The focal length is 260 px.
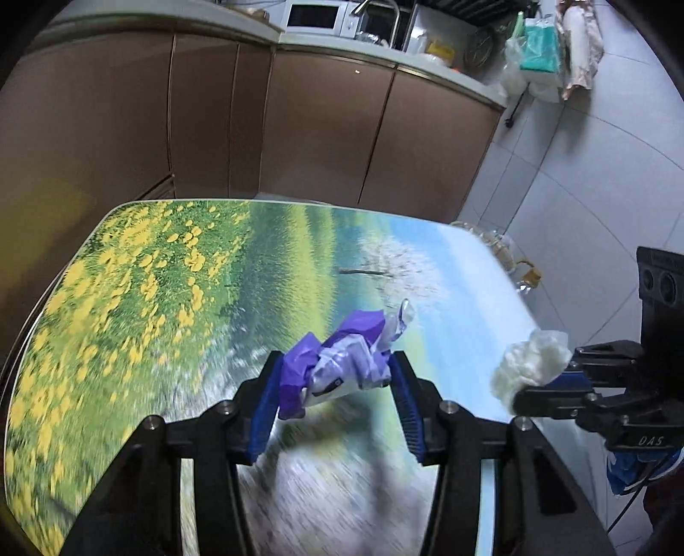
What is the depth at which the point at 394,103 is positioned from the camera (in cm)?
77.5

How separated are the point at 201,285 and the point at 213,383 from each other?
0.313ft

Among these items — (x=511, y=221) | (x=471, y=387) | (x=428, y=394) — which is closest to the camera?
(x=428, y=394)

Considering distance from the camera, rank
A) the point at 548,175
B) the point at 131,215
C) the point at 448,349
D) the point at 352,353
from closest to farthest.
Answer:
the point at 352,353 < the point at 448,349 < the point at 131,215 < the point at 548,175

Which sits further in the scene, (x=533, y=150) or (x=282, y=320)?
(x=533, y=150)

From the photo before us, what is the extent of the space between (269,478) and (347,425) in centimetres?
6.3

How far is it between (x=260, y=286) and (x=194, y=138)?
487mm

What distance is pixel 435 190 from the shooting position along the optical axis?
3.317ft

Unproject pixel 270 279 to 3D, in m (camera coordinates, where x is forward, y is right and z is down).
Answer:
(0.236, -0.062, -0.008)

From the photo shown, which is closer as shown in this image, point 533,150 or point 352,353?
point 352,353

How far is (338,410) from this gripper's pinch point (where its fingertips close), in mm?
59

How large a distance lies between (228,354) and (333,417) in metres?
0.087

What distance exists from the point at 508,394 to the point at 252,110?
38.66 inches

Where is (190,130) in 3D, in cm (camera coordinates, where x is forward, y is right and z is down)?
(43.3, -32.6, -34.7)

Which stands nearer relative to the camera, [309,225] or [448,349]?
[448,349]

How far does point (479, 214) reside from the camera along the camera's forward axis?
0.912 metres

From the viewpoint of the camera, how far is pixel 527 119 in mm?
579

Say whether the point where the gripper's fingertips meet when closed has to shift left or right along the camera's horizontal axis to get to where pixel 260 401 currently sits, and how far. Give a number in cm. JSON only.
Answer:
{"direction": "left", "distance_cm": 2.6}

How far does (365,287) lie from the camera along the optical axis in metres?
0.253

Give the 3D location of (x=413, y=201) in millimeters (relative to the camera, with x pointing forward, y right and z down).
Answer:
(1062, 323, -375)

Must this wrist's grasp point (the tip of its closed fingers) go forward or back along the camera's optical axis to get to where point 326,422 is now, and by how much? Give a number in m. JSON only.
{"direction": "forward", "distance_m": 0.027}

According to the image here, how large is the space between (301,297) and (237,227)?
0.410 ft

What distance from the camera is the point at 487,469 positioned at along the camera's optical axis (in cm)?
14.2

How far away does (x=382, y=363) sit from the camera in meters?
0.116

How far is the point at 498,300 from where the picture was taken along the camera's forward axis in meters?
0.284

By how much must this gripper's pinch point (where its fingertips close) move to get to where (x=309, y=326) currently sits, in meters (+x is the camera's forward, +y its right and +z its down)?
(0.079, -0.023, -0.004)

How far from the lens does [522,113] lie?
0.597 metres
